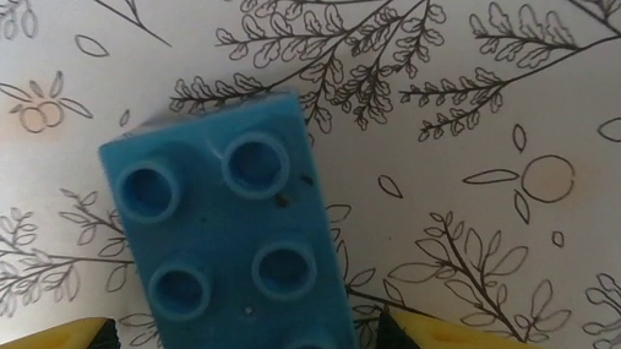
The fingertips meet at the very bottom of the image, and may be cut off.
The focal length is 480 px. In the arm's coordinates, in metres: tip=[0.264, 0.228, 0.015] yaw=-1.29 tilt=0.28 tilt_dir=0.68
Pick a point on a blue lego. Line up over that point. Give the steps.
Blue lego: at (233, 266)
Going straight down, the gripper lands at: (248, 337)
Error right in the picture ≈ 0.000 m
Error up in the picture ≈ 0.022 m
Picture right, in the arm's axes = (cos(yaw), sin(yaw)) = (cos(-1.29), sin(-1.29)) = (0.277, -0.961)
Picture up, in the arm's axes = (-sin(yaw), cos(yaw)) = (0.961, 0.277)
Move = error right × picture right + error up × picture up = 0.000 × (0.277, -0.961) + 0.022 × (0.961, 0.277) = (0.021, 0.006) m
New position = tip + move = (0.264, 0.228) + (0.021, 0.006) = (0.285, 0.234) m
Distance to move = √(0.021² + 0.006²) = 0.022 m
Lined up to begin with (within 0.02 m)? 0.022 ≥ 0.02, so no
